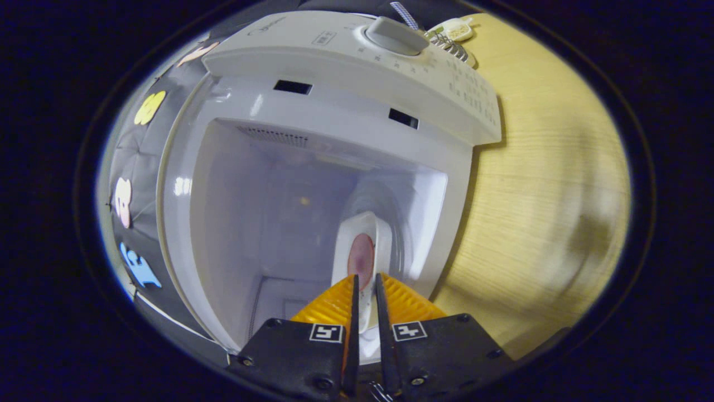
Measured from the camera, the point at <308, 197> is 39.1 centimeters away.
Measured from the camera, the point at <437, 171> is 13.2 centimeters away.
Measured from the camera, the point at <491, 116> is 9.8 centimeters away.
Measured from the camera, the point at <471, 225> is 14.7 centimeters away.
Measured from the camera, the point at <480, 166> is 14.5 centimeters away.
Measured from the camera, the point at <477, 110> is 9.2 centimeters away.
